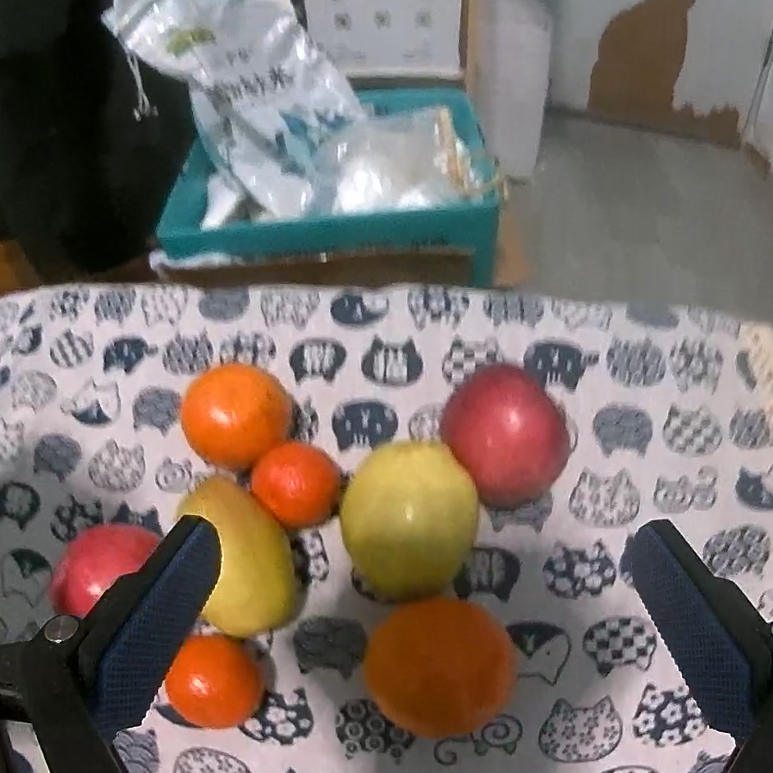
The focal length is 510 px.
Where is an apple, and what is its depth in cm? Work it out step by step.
Position in the image: (504, 427)
Opposite edges: (470, 377), (544, 491)
Size in the image = sqrt((544 - 470)**2 + (491 - 377)**2) = 136 px
Physical size ~ 7.0 cm
Depth = focal length * physical size / size in the image = 510 * 7.0 / 136 = 26.2 cm
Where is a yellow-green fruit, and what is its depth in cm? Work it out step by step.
Position in the image: (408, 517)
Opposite edges: (340, 521), (477, 521)
Size in the image = 477 - 340 = 137 px
Physical size ~ 6.5 cm
Depth = focal length * physical size / size in the image = 510 * 6.5 / 137 = 24.2 cm
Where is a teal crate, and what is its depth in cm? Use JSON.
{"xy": [468, 224], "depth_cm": 47.4}
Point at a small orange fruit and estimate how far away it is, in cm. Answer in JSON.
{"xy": [440, 661], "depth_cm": 18.7}
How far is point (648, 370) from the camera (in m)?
0.31
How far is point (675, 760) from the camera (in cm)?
18.0
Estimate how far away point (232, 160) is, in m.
0.49
